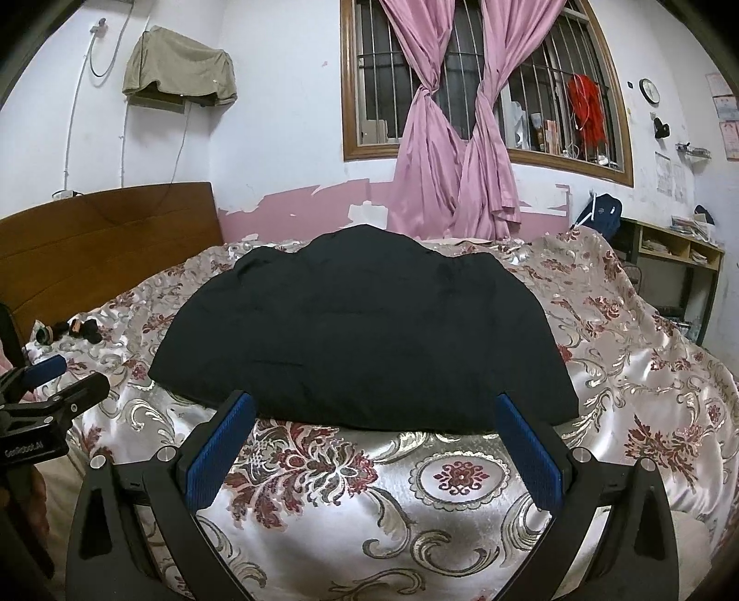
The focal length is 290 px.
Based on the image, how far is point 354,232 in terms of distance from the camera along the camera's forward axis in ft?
1.353

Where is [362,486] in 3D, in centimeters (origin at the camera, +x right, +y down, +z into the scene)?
(-0.7, 15.0, 21.3)

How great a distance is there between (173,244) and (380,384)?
4.670ft

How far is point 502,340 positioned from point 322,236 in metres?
0.316

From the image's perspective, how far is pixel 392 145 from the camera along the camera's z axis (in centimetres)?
127.3

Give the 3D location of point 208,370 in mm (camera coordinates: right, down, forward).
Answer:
(-186, 66, 282)

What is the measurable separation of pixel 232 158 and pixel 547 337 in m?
1.817

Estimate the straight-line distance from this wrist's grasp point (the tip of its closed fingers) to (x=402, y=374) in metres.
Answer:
0.119

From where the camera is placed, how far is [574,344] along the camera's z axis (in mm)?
341

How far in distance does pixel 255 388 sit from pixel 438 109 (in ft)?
4.867

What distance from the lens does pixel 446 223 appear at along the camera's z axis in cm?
133.4

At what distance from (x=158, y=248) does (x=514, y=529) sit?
1524 mm

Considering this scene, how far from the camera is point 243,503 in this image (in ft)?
0.666

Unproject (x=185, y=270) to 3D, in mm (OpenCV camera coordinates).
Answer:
(-852, -192, 1097)

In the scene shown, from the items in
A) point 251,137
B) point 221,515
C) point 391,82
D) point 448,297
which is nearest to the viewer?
point 221,515

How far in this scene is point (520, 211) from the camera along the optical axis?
49.35 inches

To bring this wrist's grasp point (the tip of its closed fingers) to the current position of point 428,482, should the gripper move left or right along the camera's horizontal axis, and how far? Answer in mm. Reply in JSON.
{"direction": "right", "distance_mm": 46}

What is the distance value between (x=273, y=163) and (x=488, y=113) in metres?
1.204

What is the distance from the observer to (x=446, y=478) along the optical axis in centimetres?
19.9

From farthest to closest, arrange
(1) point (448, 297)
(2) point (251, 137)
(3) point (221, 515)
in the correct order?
(2) point (251, 137) → (1) point (448, 297) → (3) point (221, 515)

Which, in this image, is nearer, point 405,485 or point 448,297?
point 405,485

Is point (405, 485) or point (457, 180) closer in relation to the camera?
point (405, 485)

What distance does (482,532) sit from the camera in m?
0.155

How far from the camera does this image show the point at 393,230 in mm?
1418

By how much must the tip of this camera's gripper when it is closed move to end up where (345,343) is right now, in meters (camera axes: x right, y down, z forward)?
(-0.025, -0.007, 0.134)

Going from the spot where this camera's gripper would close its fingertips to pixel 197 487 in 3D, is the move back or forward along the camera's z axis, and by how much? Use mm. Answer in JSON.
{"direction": "back", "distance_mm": 71}

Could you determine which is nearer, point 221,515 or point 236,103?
point 221,515
